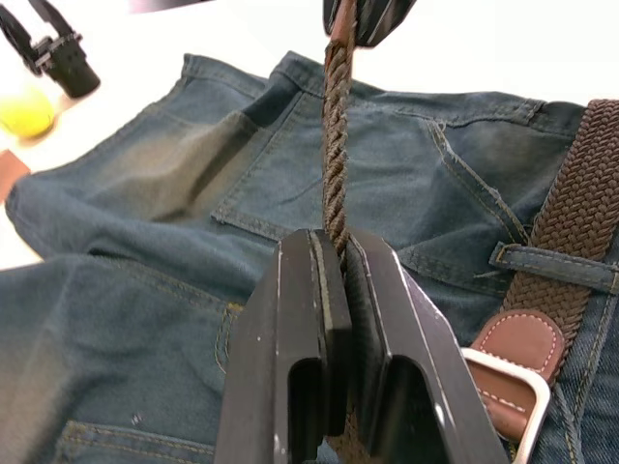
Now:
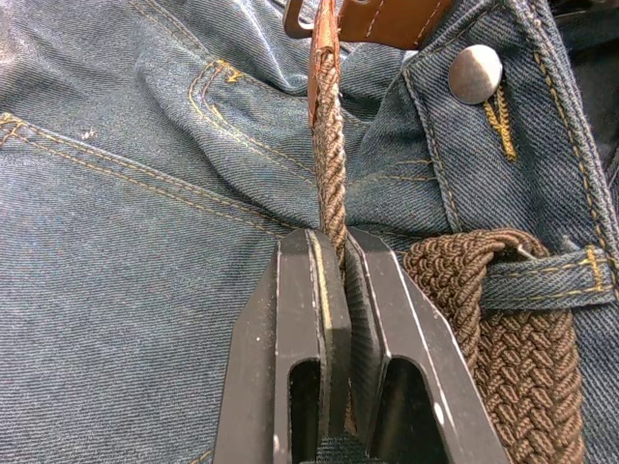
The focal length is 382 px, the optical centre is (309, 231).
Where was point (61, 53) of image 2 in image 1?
[86, 346]
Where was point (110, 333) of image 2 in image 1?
out of view
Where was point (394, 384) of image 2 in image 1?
on the gripper
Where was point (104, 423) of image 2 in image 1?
out of view
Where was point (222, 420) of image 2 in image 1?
on the gripper
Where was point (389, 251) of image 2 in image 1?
on the gripper
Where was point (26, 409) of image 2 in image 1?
out of view
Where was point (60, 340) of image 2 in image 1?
out of view
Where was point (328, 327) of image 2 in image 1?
on the gripper
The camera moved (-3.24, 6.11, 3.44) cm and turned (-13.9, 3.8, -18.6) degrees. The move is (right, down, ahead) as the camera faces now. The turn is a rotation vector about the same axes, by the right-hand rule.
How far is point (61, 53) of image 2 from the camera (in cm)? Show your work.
Match in image 1: (86, 346)
Lens distortion: small
With the camera's turn undone = (86, 346) rotated by (13.9, -3.8, 18.6) degrees = (45, 173)
Shift in y = 173 − 53 = 120 px
Pixels from centre = 173 − 231 = -58 px
Depth = (focal length × move down − pixels from centre × move ahead) ÷ shift = (382 × 6.11 − (-58) × 3.44) ÷ 120 = (2334.02 − (-199.52)) ÷ 120 = 2533.54 ÷ 120 = 21.1 cm
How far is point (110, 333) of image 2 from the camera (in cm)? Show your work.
Match in image 1: out of view, so can't triangulate
Depth ≈ 13.4 cm
